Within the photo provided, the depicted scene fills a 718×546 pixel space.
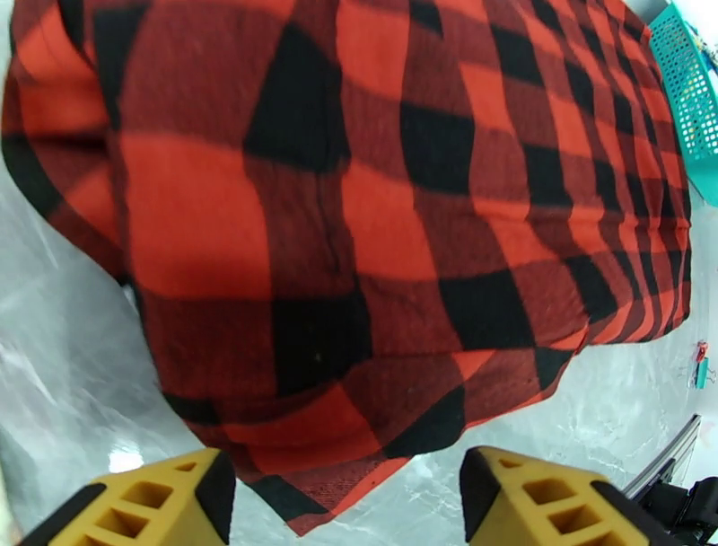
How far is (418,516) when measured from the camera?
162mm

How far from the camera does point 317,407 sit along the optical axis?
10.6 centimetres

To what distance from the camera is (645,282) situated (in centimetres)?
22.1

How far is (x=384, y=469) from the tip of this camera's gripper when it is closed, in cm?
5.0

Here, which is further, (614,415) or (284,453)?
(614,415)

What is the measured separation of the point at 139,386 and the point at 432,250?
0.395 feet

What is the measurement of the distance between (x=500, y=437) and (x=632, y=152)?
0.28m

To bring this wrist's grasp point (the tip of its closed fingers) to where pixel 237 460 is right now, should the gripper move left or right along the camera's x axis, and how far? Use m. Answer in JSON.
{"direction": "left", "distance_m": 0.038}

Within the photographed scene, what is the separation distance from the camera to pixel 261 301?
0.10 m

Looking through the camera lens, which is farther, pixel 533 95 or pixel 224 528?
pixel 533 95

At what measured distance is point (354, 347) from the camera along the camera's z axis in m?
0.11

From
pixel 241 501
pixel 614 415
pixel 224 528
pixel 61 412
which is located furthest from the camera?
pixel 614 415

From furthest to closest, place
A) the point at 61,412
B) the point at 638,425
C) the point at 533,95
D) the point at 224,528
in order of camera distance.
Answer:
the point at 638,425 > the point at 533,95 > the point at 61,412 > the point at 224,528

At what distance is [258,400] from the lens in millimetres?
102

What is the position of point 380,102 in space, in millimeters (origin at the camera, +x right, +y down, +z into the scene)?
(12, -68, 133)

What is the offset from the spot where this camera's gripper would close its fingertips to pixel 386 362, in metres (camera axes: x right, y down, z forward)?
(0.009, -0.024, 0.023)

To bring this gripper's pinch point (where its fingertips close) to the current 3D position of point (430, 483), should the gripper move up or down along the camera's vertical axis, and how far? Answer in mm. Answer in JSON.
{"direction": "down", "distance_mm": 52}

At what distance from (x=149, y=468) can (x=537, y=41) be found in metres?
0.30

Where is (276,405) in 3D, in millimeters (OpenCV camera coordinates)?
(-21, 35, 103)

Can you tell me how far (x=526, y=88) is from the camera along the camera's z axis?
18.2 centimetres

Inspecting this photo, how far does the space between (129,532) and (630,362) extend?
34.3 cm

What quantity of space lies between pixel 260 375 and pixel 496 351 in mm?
87

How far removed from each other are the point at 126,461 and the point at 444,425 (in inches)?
4.87

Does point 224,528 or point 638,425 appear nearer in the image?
point 224,528

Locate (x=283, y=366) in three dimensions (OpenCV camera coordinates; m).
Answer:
(-0.018, 0.024, 0.103)

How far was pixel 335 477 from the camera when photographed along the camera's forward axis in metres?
0.12

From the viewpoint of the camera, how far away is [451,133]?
152 mm
